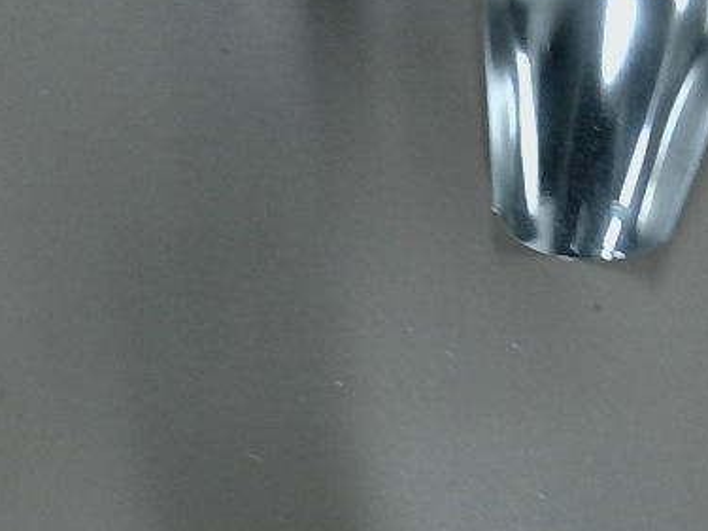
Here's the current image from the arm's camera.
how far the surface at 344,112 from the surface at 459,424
139 millimeters
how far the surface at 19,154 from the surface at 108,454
132 millimeters
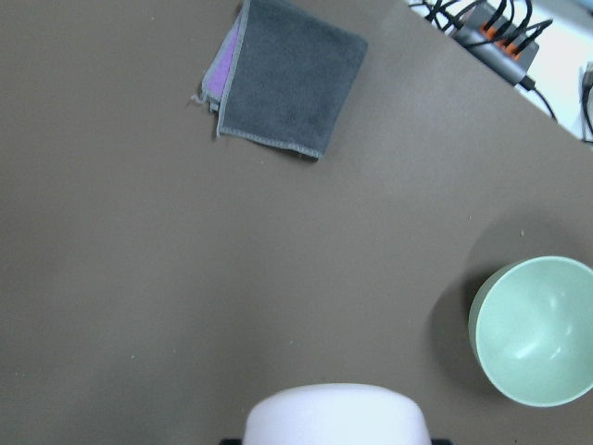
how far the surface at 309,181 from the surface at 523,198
213 millimeters
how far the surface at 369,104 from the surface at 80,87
270 millimeters
